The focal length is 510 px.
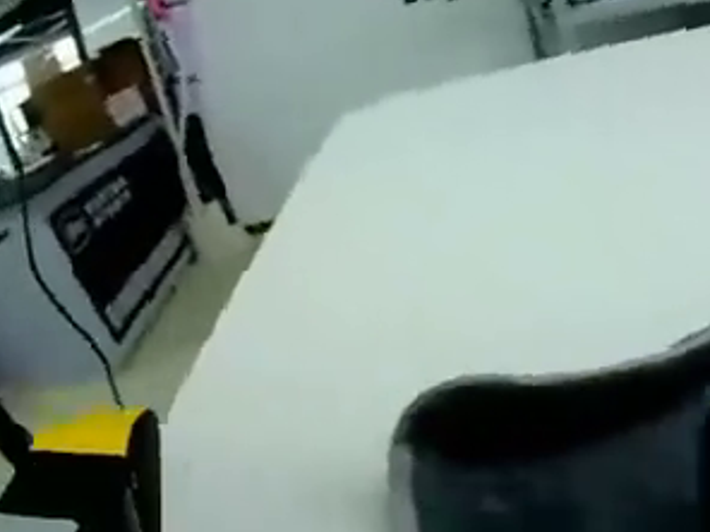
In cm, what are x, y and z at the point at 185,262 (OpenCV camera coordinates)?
(-83.6, 0.0, 242.5)

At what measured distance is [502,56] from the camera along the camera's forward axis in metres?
2.263

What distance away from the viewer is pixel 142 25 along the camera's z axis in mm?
2017

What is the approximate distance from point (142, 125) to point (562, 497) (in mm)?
2438

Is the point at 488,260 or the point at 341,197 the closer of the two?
the point at 488,260

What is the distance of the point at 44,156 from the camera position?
9.189 ft

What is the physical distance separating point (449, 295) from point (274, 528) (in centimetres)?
15.7

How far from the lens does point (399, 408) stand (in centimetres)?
21.9

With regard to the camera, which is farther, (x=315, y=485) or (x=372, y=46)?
(x=372, y=46)

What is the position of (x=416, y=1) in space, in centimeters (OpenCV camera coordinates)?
(26.7, -125.5, 217.8)

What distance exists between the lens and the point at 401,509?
0.153m

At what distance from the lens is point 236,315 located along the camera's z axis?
1.114 ft

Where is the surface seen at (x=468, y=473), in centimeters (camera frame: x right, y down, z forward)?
(3.7, 7.3, 16.4)

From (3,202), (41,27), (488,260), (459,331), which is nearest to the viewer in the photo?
(459,331)

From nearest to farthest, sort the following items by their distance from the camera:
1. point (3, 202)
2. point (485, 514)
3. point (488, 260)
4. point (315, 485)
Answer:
point (485, 514)
point (315, 485)
point (488, 260)
point (3, 202)

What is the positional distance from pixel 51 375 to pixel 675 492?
2288 mm

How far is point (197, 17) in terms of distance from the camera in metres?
2.165

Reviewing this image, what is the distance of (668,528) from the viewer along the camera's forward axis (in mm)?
117

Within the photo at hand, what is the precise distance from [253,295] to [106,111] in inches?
106.17

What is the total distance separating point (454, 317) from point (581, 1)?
2134 mm

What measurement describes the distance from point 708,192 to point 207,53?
239.9 centimetres

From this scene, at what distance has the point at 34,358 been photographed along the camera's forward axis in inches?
72.42

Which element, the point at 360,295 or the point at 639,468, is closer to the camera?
the point at 639,468
